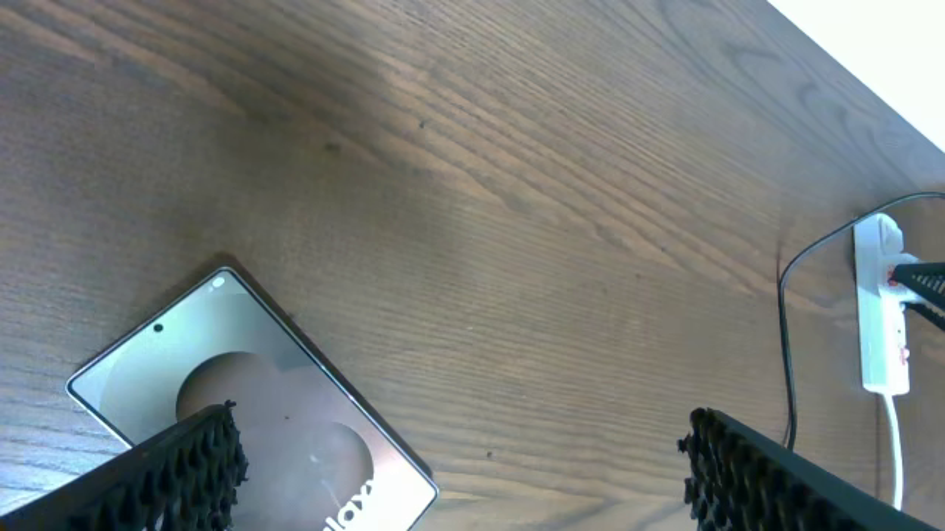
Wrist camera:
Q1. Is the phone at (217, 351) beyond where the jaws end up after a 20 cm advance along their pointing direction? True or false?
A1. false

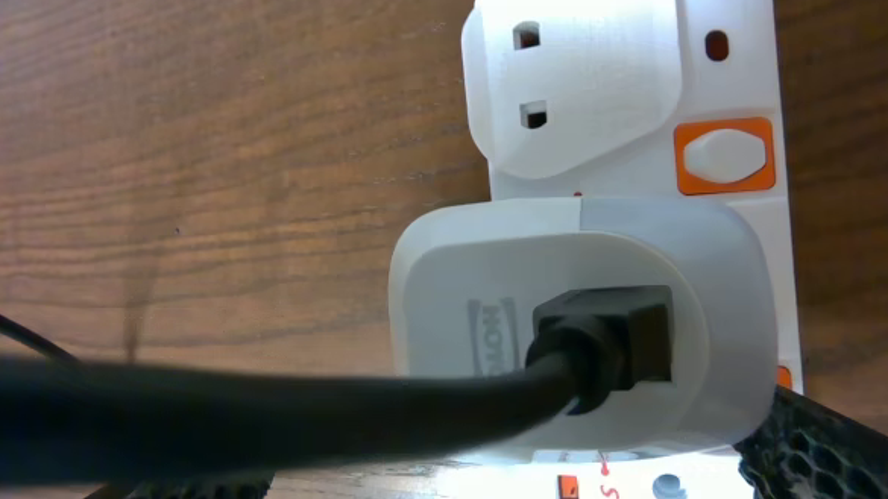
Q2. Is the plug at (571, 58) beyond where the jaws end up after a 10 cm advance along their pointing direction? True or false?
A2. false

